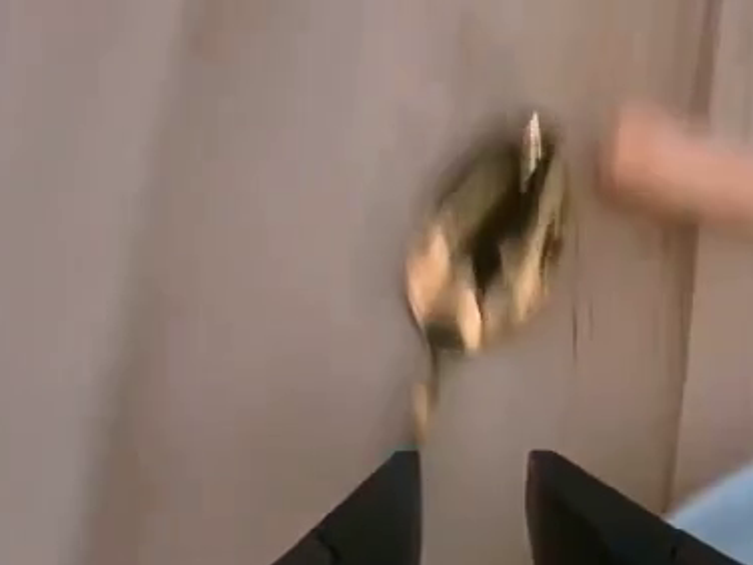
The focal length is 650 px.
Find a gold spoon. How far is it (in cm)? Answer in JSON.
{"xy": [481, 263], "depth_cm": 14.9}
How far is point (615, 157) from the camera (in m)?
0.161
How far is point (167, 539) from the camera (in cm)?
14.5
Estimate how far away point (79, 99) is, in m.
0.151
